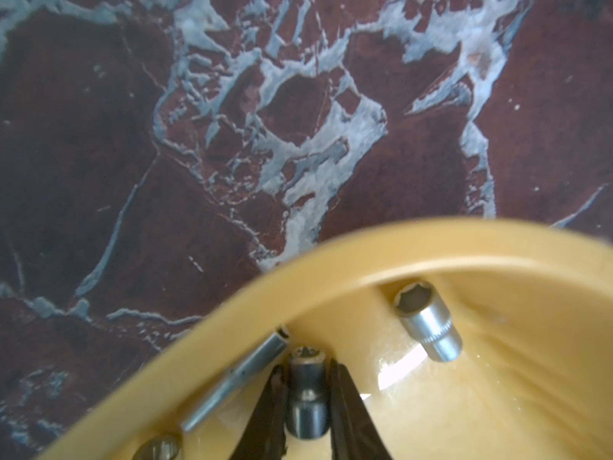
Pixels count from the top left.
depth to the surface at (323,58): 9.2 cm
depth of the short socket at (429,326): 8.2 cm
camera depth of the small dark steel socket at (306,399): 8.4 cm
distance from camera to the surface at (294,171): 9.6 cm
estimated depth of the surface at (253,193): 9.6 cm
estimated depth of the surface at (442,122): 9.4 cm
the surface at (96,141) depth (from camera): 9.4 cm
